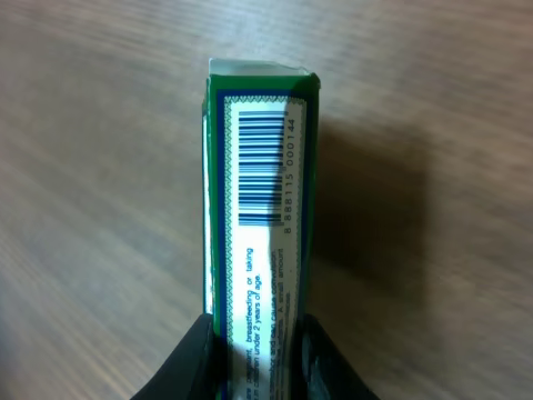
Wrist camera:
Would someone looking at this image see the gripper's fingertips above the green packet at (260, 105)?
No.
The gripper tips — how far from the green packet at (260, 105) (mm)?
Something like 59 mm.
